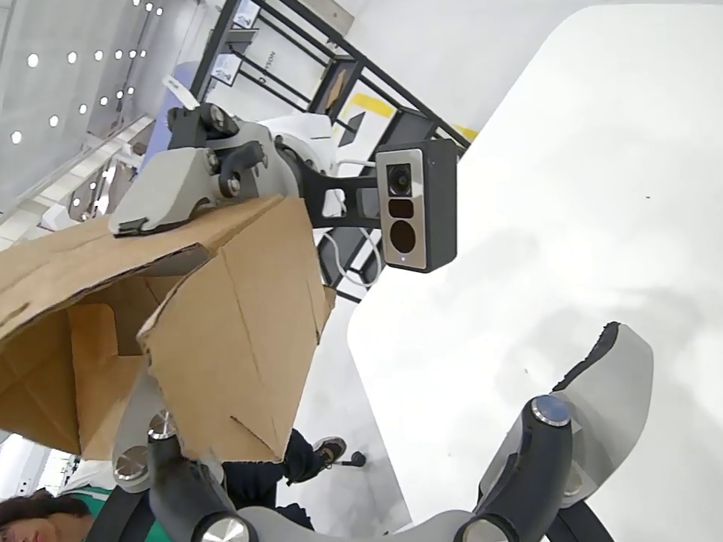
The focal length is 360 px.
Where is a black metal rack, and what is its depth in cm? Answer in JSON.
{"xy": [427, 127], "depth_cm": 120.3}
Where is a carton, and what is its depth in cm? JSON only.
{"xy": [186, 315], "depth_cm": 8.9}
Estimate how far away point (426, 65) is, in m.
2.290
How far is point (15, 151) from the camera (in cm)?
424.2
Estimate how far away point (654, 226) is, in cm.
29.5
